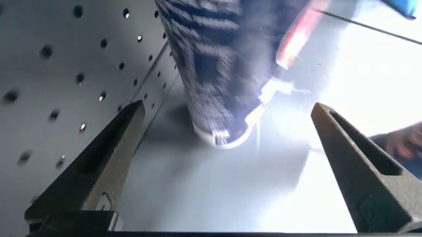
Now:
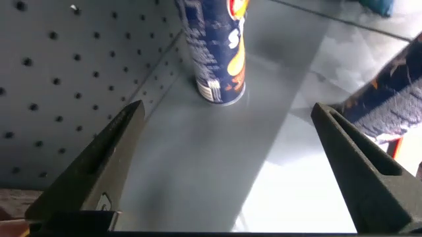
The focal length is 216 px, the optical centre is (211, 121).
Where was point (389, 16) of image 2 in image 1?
[415, 17]
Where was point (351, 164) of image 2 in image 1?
on the gripper
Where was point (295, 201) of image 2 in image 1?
out of view
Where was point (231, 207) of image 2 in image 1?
out of view
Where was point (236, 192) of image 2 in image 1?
out of view
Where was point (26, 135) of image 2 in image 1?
out of view
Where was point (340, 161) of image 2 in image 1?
on the gripper
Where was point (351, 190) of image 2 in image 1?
on the gripper
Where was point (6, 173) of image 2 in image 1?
out of view
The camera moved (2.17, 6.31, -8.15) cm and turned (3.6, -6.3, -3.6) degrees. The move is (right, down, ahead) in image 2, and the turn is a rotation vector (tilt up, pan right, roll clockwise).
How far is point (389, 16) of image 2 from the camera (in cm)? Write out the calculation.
Same point in image 1: (415, 17)
Lens distortion: small
Corrected for the turn = (415, 17) rotated by (-3.6, 6.3, 3.6) degrees = (465, 37)
Shift in x = 465 - 389 = 76 px
Pixels from centre = 465 - 211 = 254 px
Depth = (focal length * move right - pixels from centre * move ahead) / shift = (216 * 2.17 - 254 * (-8.15)) / 76 = (468.72 - (-2070.1)) / 76 = 2538.82 / 76 = 33.4 cm
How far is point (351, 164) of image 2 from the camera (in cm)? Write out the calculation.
Same point in image 1: it moves with the camera, so can't triangulate
Depth ~ 8.9 cm
